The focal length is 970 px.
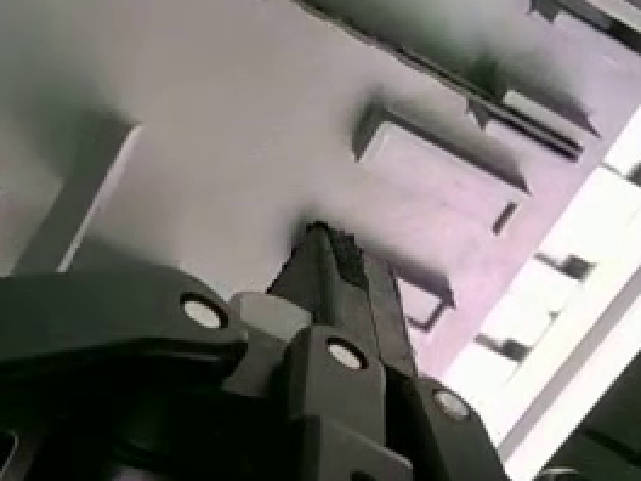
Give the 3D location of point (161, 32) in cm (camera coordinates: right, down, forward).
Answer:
(-5.0, -6.5, 31.0)

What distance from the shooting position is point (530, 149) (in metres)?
0.325

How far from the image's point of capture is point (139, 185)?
331 millimetres

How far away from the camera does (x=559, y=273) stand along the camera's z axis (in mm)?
357

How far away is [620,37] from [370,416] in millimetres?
215

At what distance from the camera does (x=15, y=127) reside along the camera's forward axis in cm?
32.3

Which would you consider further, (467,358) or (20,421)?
(467,358)

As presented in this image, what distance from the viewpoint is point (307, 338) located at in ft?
0.413

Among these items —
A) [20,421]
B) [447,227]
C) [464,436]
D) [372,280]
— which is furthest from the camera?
[447,227]

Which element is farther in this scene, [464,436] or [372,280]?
[372,280]

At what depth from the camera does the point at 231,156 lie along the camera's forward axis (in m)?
0.327

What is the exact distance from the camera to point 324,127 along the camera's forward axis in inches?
12.74

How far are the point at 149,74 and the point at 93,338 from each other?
0.735 ft

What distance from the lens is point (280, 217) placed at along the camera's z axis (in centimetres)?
33.7

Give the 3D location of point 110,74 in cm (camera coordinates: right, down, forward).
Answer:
(-6.8, -5.3, 31.5)

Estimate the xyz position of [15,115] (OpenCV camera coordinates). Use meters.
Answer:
(-0.101, -0.041, 0.321)

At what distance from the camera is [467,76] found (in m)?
0.318

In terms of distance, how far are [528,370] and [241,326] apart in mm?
269

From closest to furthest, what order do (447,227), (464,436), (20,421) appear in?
(20,421) → (464,436) → (447,227)

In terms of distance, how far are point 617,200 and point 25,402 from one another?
0.281 metres

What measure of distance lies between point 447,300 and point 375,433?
0.234 meters

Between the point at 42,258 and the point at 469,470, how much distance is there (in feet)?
0.648

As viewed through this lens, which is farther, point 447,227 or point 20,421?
point 447,227
